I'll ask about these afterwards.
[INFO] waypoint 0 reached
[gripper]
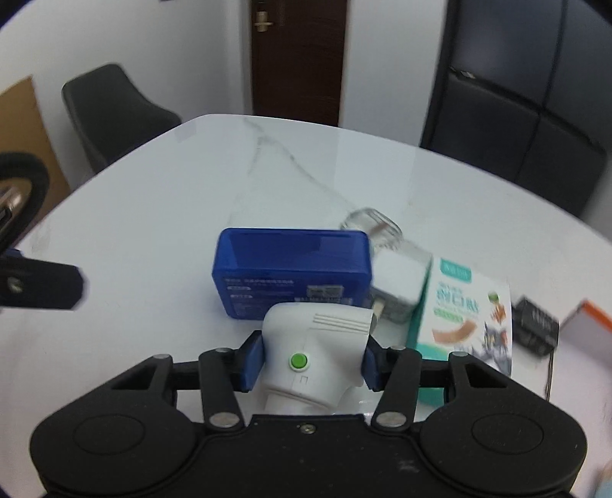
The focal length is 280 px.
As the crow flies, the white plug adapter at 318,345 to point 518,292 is 218 millimetres.
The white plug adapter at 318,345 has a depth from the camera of 118 millimetres.
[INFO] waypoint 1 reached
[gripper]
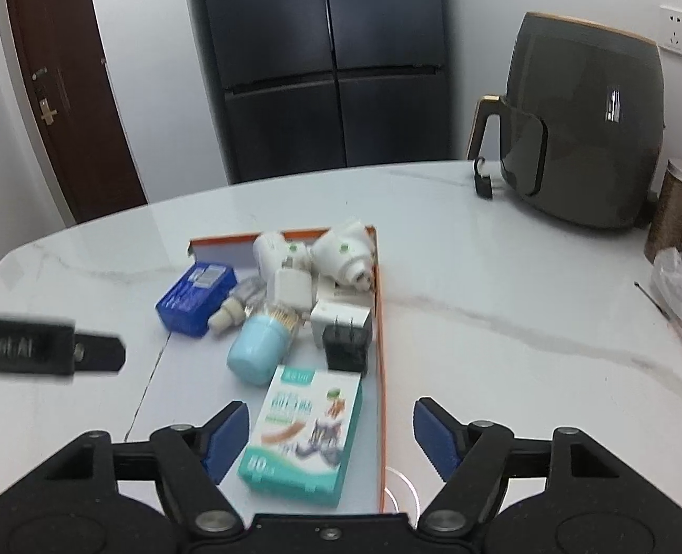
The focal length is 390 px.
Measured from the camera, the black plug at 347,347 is 331 millimetres away.
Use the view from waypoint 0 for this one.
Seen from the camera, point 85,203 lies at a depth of 298 millimetres.
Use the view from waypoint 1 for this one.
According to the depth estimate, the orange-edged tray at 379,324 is 319 millimetres from the camera.
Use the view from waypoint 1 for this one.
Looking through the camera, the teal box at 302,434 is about 258 millimetres away.
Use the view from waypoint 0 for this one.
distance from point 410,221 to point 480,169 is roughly 1022 millimetres
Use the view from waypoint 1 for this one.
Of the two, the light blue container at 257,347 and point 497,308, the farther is point 497,308.
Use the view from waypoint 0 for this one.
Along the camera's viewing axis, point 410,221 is 272 millimetres out.
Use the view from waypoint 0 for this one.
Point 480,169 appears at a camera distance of 994 millimetres.
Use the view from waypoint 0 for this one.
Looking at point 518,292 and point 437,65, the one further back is point 437,65.
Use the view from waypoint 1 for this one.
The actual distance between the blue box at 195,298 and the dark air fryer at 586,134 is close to 509 millimetres.
